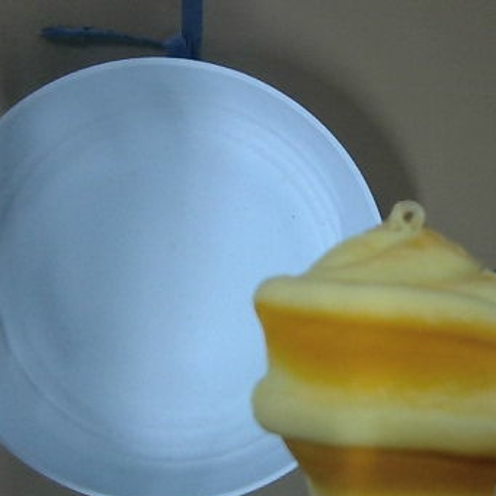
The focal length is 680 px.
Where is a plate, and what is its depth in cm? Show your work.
Location: (120, 216)
Edge pixels: (66, 485), (211, 64)
Size in the image = sqrt((211 - 66)**2 + (485 - 64)**2) = 445 px
Physical size ~ 20.7 cm
Depth = focal length * physical size / size in the image = 680 * 20.7 / 445 = 31.6 cm
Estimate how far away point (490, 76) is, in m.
0.33
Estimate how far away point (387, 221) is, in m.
0.14
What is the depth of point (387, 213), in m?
0.34
